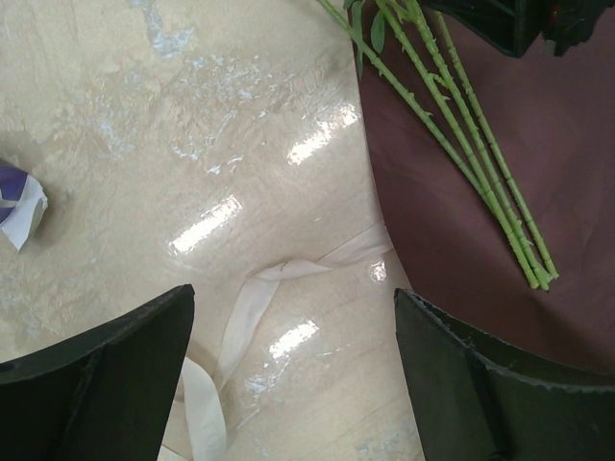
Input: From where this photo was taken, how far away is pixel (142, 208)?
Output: 27.9 centimeters
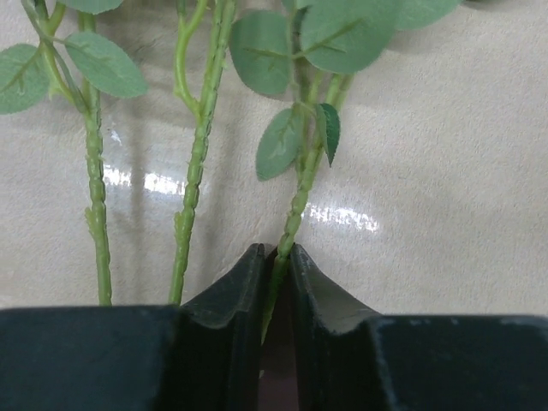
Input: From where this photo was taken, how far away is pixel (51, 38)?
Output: 12.0 centimeters
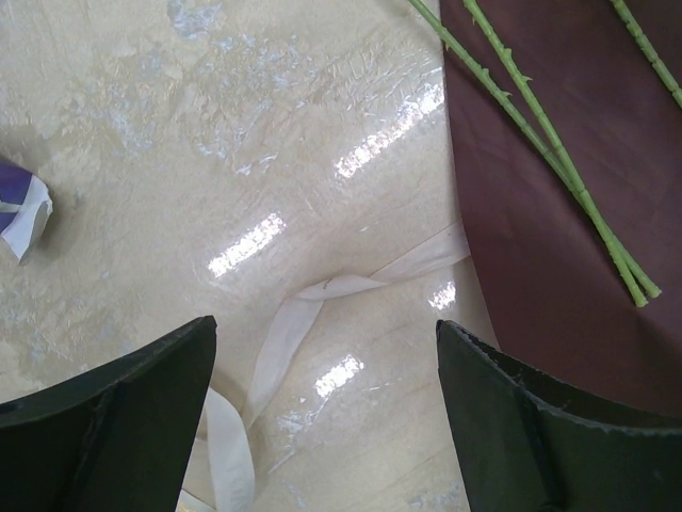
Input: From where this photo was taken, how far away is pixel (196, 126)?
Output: 26.1 centimeters
